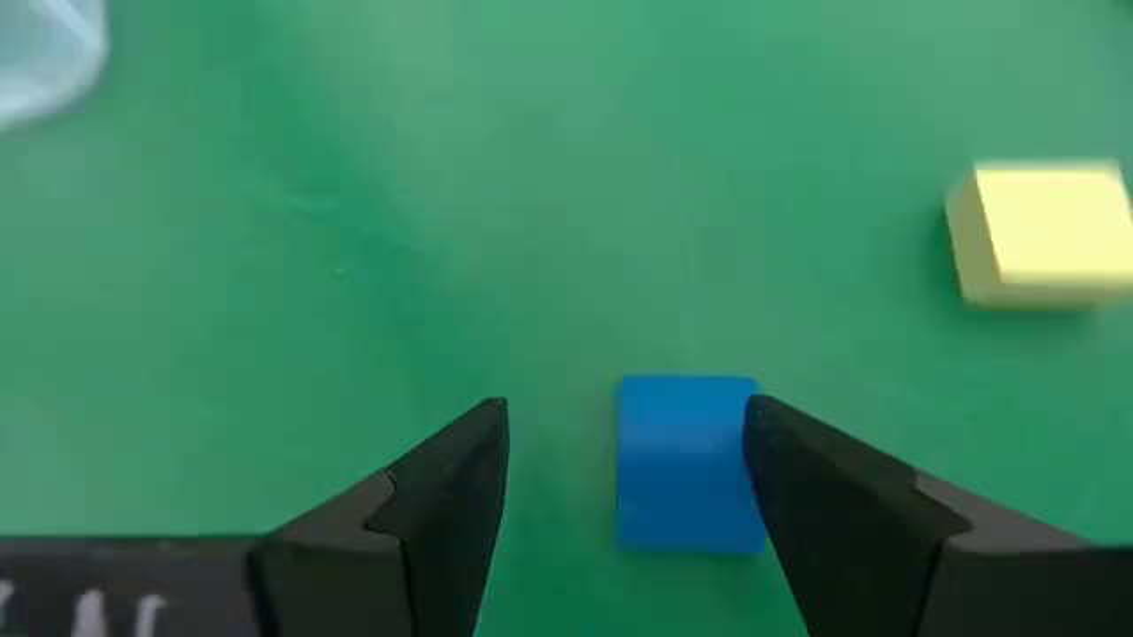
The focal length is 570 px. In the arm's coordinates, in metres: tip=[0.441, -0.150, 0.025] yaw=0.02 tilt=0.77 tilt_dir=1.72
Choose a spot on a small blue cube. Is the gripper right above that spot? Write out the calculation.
Small blue cube: at (689, 464)
Spot straight below the gripper: (625, 428)
Error right in the picture ≈ 0.012 m
Error up in the picture ≈ -0.007 m
Picture right, in the arm's axes = (cos(yaw), sin(yaw)) = (cos(0.02), sin(0.02)) = (1.000, 0.020)
Picture up, in the arm's axes = (-sin(yaw), cos(yaw)) = (-0.020, 1.000)
Move = error right × picture right + error up × picture up = 0.012 × (1.000, 0.020) + (-0.007) × (-0.020, 1.000) = (0.012, -0.007) m
Goal = tip + move = (0.441, -0.150) + (0.012, -0.007) = (0.453, -0.157) m
Length of the move = √(0.012² + (-0.007)²) = 0.014 m
Lined up (within 0.02 m)? 0.014 < 0.02, so yes
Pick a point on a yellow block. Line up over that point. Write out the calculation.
Yellow block: at (1043, 234)
Spot straight below the gripper: (625, 428)
Error right in the picture ≈ 0.096 m
Error up in the picture ≈ 0.043 m
Picture right, in the arm's axes = (cos(yaw), sin(yaw)) = (cos(0.02), sin(0.02)) = (1.000, 0.020)
Picture up, in the arm's axes = (-sin(yaw), cos(yaw)) = (-0.020, 1.000)
Move = error right × picture right + error up × picture up = 0.096 × (1.000, 0.020) + 0.043 × (-0.020, 1.000) = (0.095, 0.045) m
Goal = tip + move = (0.441, -0.150) + (0.095, 0.045) = (0.536, -0.105) m
Length of the move = √(0.095² + 0.045²) = 0.105 m
Lined up before the move (within 0.02 m)? 0.105 ≥ 0.02, so no
